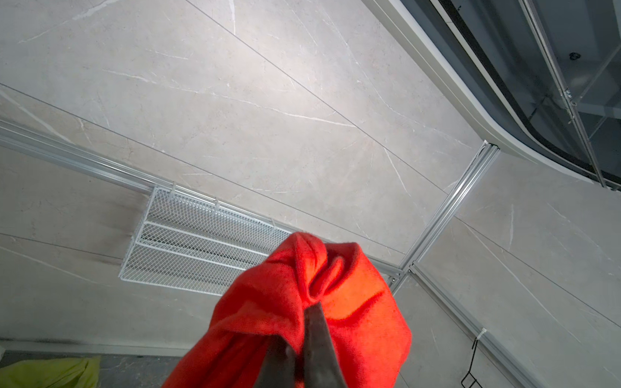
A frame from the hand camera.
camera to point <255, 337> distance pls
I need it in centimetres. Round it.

Roughly 9 centimetres.

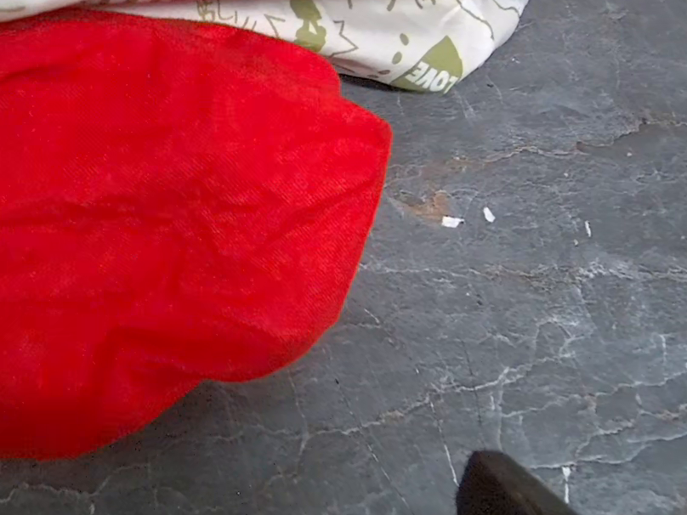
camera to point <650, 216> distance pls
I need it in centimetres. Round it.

Roughly 23 centimetres.

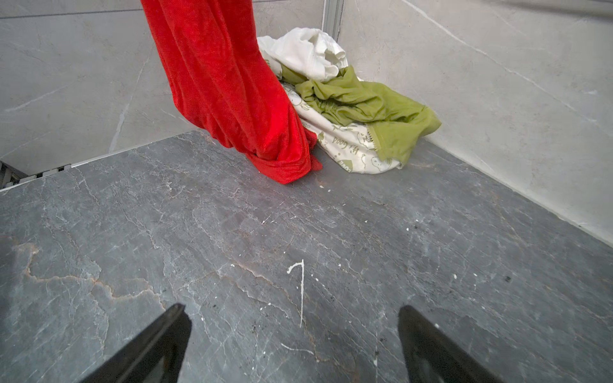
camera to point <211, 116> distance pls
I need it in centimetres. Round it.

Roughly 24 centimetres.

